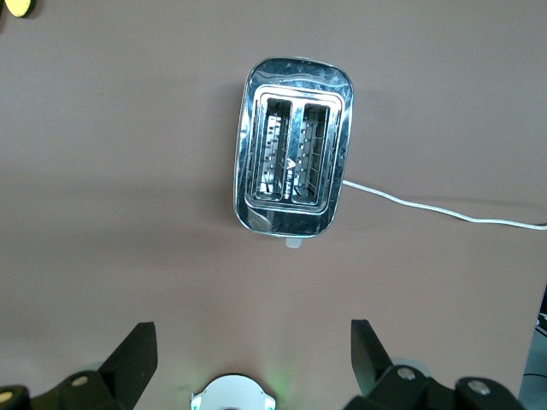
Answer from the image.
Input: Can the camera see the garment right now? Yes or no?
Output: No.
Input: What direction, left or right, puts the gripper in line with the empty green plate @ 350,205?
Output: No empty green plate in this image.
Input: I'm trying to aim at the toaster @ 293,158 — tell me the sideways and up/down shift. (in millimetres)
Output: 39 to the right, then 92 up
